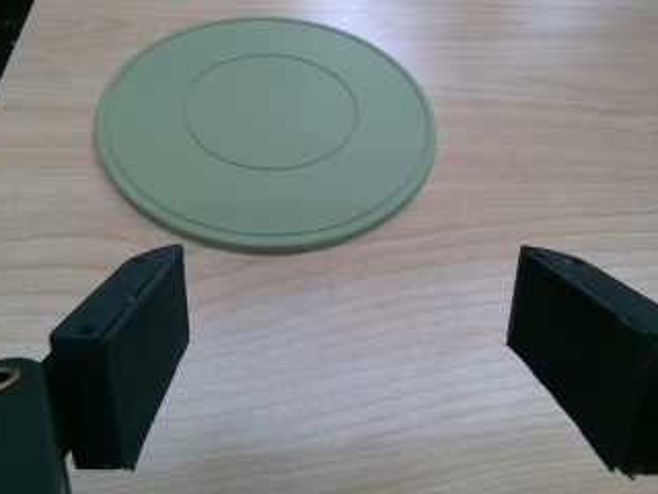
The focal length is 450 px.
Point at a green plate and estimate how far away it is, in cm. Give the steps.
Pixel: (266, 120)
Endpoints: (97, 135), (432, 135)
Size in pixels = 432 − 97 = 335 px
True size ≈ 15.2 cm
Distance = focal length × true size / size in pixels = 450 × 15.2 / 335 = 20.4 cm
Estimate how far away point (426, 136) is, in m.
0.211
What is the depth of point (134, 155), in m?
0.190
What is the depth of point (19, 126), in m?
0.201
